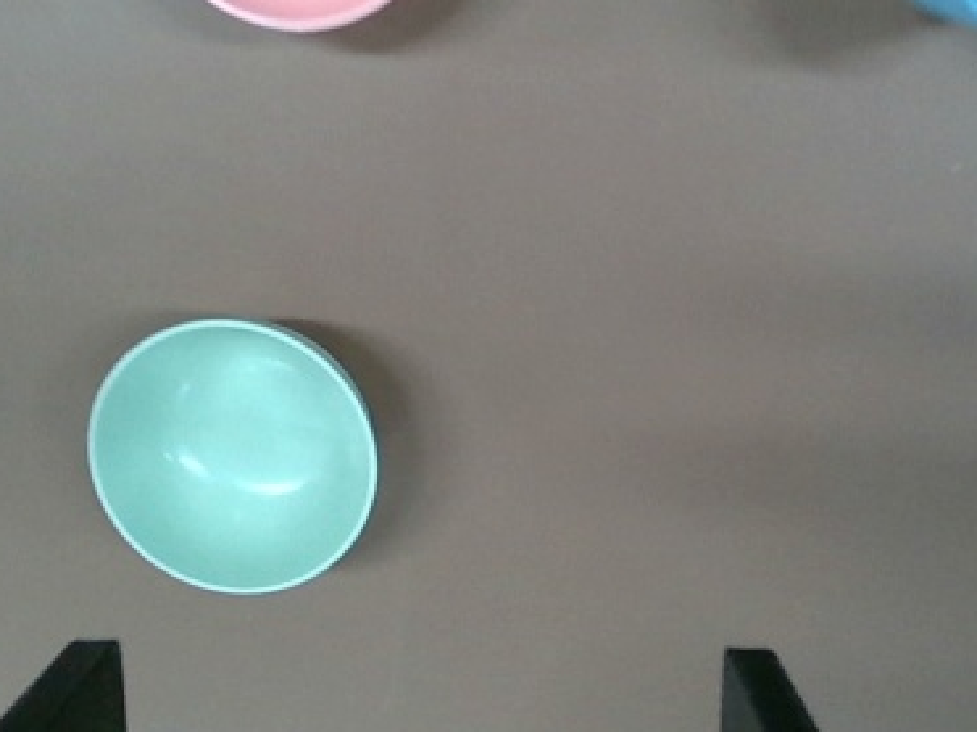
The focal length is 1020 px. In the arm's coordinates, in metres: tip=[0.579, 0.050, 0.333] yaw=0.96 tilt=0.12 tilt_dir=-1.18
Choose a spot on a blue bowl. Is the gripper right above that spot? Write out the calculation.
Blue bowl: pixel (233, 438)
Going straight down, the gripper lands at: (514, 270)
Error right in the image ≈ -0.145 m
Error up in the image ≈ -0.087 m
Image right, in the arm's axes = (cos(yaw), sin(yaw)) = (cos(0.96), sin(0.96)) = (0.574, 0.819)
Image up, in the arm's axes = (-sin(yaw), cos(yaw)) = (-0.819, 0.574)
Move = error right × image right + error up × image up = -0.145 × (0.574, 0.819) + (-0.087) × (-0.819, 0.574) = (-0.012, -0.169) m
New position = tip + move = (0.579, 0.050) + (-0.012, -0.169) = (0.567, -0.119) m
Length of the move = √((-0.012)² + (-0.169)²) = 0.169 m
Lined up (within 0.02 m)? 0.169 ≥ 0.02, so no
